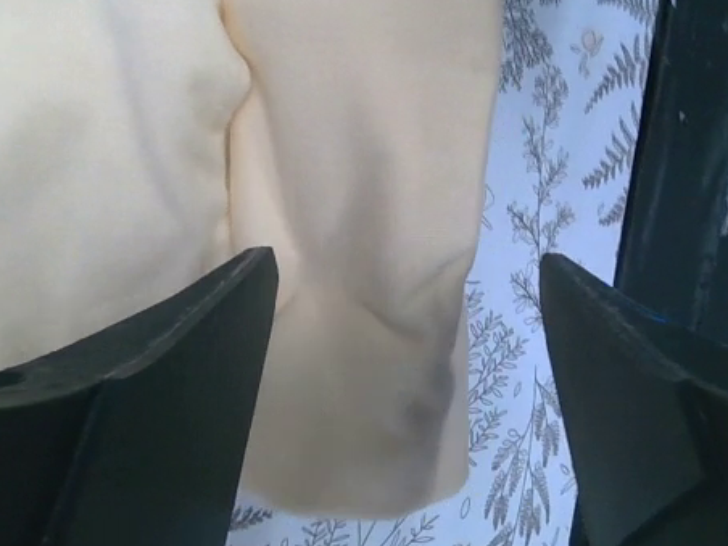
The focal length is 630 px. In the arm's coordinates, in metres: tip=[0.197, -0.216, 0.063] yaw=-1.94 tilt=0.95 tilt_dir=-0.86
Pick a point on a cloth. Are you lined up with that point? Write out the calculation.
Cloth: at (203, 37)
Going straight down, the gripper lands at: (397, 263)
Error right in the image ≈ -0.037 m
Error up in the image ≈ 0.054 m
Image right, in the arm's axes = (cos(yaw), sin(yaw)) = (cos(-1.94), sin(-1.94)) = (-0.361, -0.933)
Image up, in the arm's axes = (-sin(yaw), cos(yaw)) = (0.933, -0.361)
Move = error right × image right + error up × image up = -0.037 × (-0.361, -0.933) + 0.054 × (0.933, -0.361) = (0.064, 0.015) m
Goal = tip + move = (0.197, -0.216) + (0.064, 0.015) = (0.261, -0.201) m
Length of the move = √(0.064² + 0.015²) = 0.066 m
Lined up (within 0.02 m)? 0.066 ≥ 0.02, so no
